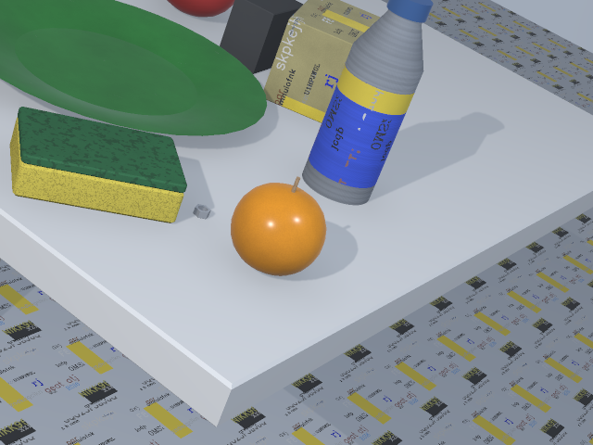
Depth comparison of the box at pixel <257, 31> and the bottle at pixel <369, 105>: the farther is the box.
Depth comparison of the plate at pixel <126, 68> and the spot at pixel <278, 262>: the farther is the plate at pixel <126, 68>.
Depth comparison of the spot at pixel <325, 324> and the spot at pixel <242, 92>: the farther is the spot at pixel <242, 92>.
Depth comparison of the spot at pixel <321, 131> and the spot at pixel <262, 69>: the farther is the spot at pixel <262, 69>.
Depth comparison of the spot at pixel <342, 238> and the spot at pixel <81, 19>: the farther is the spot at pixel <81, 19>.
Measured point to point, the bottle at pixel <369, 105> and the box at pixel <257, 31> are 22 cm apart.
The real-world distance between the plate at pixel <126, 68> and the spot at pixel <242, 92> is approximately 9 cm.
